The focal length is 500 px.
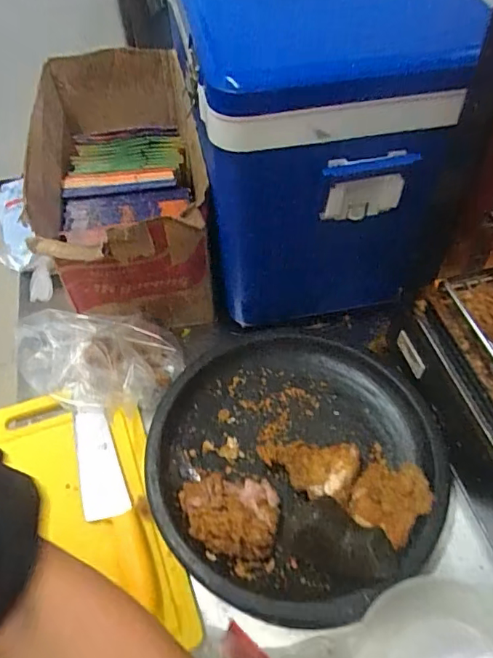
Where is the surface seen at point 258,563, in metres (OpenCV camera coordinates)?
(0.013, 0.252, 0.540)

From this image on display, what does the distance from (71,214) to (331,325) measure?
0.405m

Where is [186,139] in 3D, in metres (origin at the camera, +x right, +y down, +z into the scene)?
(-0.088, -0.276, 0.734)

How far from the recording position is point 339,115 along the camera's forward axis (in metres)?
0.475

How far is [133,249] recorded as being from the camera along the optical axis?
57.9 cm

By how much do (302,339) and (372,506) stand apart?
24.2cm

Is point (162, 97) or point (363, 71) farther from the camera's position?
point (162, 97)

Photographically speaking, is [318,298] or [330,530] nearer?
[330,530]

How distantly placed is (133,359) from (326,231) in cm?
28.6

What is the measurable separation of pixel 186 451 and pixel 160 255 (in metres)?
0.240

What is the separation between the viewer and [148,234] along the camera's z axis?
567mm

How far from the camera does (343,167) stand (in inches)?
20.59

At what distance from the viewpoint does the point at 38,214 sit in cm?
74.5

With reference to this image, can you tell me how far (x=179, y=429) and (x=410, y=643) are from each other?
33.9 cm

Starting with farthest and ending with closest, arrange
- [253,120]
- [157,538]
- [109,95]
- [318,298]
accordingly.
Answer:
1. [109,95]
2. [318,298]
3. [157,538]
4. [253,120]

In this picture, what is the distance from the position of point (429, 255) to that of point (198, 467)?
38.9cm

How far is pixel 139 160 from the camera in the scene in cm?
73.1

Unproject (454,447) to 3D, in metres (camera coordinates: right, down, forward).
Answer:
(0.256, 0.145, 0.618)

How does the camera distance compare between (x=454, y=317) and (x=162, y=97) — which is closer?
(x=454, y=317)

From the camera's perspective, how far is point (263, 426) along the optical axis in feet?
2.127

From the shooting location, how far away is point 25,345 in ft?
2.210

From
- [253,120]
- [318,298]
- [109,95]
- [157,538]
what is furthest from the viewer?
[109,95]

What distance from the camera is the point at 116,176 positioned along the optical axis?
722 millimetres
